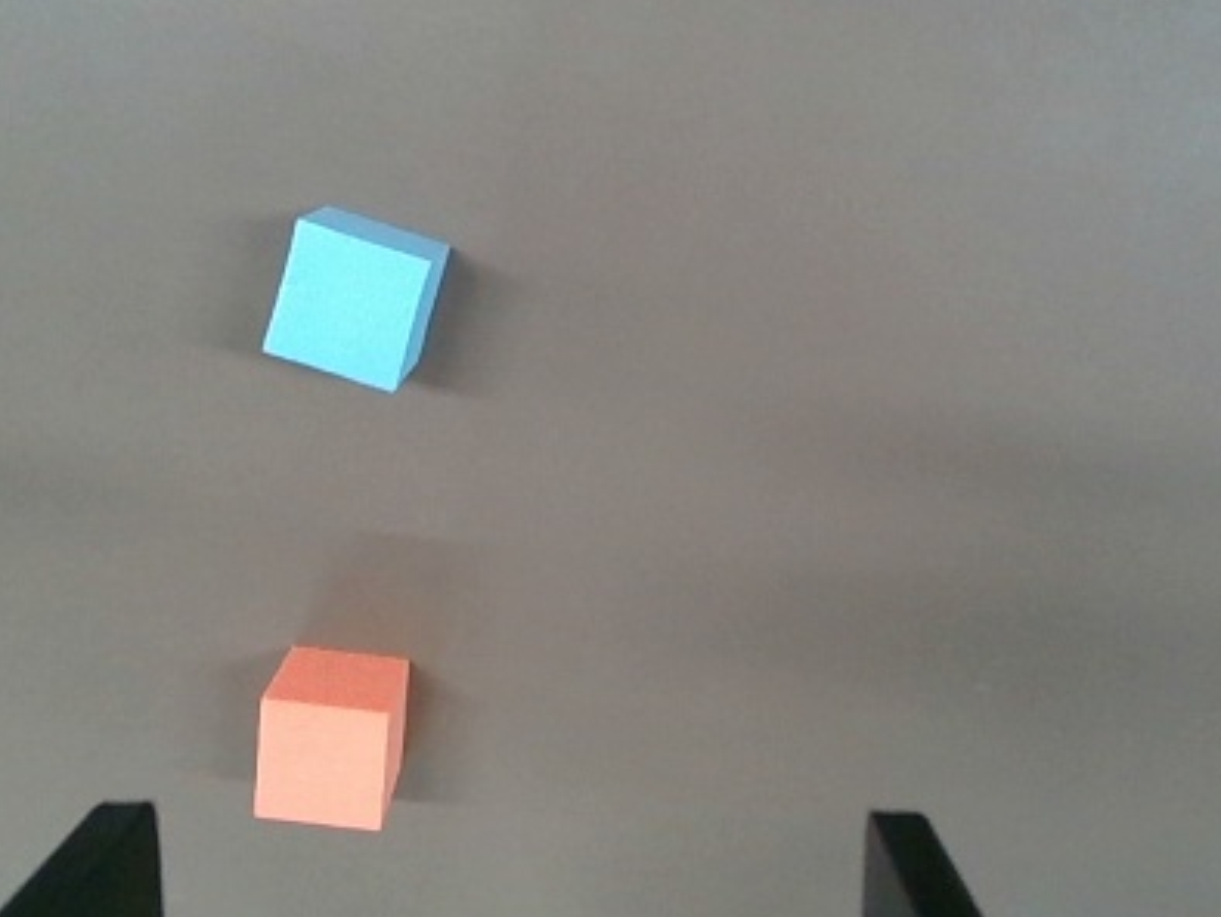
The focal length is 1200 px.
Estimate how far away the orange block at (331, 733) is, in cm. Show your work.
Real span ≈ 8.5 cm
Endpoints: (320, 827), (342, 648)
Span in pixels = √((342 − 320)² + (827 − 648)²) = 180 px
Depth = focal length × real span ÷ span in pixels = 1200 × 8.5 ÷ 180 = 56.7 cm
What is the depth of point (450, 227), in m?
0.557
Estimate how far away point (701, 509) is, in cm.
59.1
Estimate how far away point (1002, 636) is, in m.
0.608
